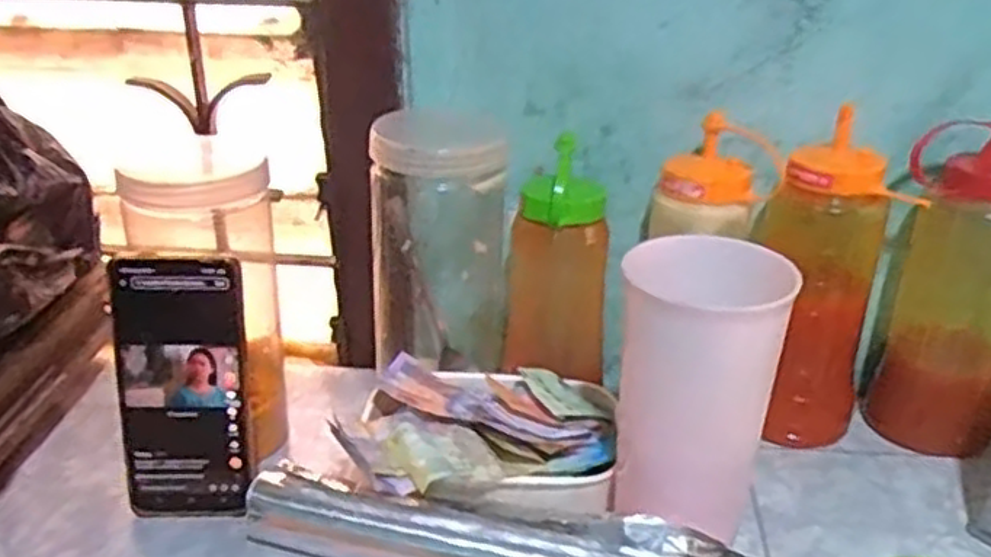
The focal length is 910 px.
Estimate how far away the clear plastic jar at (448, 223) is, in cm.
64.8
